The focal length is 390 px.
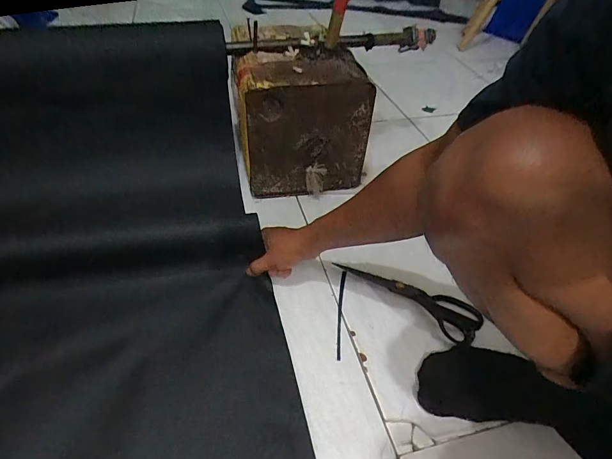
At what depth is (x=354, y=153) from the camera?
0.800 metres

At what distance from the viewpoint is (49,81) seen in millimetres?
653

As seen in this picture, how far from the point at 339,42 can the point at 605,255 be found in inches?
28.72

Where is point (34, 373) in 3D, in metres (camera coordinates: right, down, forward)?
(-0.355, 0.187, 0.509)

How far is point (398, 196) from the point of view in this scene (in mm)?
468

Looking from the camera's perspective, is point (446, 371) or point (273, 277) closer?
point (446, 371)

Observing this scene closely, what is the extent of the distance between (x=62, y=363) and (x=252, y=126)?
0.462 metres

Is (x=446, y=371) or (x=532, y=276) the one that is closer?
(x=532, y=276)

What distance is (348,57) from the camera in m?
0.768

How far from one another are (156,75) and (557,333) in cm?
72.7

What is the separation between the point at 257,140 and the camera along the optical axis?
715mm

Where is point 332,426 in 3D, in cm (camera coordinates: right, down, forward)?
(3.3, 24.6, 48.7)

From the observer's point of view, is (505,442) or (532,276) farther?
(505,442)

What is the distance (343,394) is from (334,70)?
1.809ft

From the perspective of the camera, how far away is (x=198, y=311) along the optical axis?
0.586m

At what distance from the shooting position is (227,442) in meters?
0.462

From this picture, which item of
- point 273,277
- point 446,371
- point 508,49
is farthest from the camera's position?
point 508,49

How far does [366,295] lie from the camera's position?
0.636 metres

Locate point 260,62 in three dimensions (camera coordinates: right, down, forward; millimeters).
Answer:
(-87, -319, 744)

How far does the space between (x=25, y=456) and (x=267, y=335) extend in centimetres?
30.5

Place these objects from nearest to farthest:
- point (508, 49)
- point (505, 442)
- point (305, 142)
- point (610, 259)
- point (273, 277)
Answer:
point (610, 259)
point (505, 442)
point (273, 277)
point (305, 142)
point (508, 49)

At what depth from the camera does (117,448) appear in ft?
1.455

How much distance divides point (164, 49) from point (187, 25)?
0.114 metres
